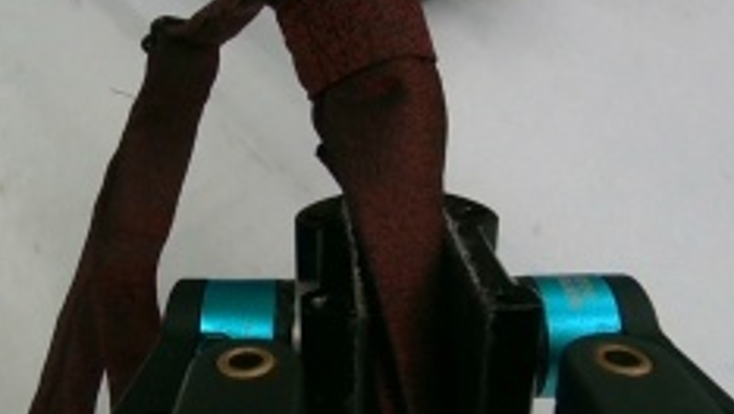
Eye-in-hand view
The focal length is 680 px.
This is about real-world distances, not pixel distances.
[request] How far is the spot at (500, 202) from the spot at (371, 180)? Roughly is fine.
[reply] 6 in
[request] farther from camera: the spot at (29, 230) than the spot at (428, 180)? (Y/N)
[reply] Y
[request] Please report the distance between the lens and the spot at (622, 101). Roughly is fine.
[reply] 11 in
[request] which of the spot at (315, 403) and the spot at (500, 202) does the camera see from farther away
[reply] the spot at (500, 202)
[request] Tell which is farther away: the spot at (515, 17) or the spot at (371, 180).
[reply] the spot at (515, 17)
